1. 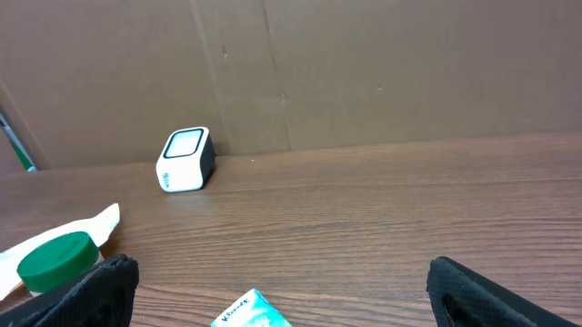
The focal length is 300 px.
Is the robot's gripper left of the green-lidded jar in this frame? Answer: no
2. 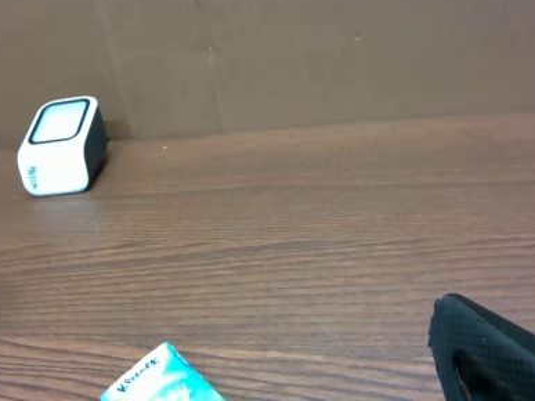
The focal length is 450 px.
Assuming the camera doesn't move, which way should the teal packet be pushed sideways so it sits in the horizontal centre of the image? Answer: right
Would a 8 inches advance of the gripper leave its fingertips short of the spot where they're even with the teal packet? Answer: no
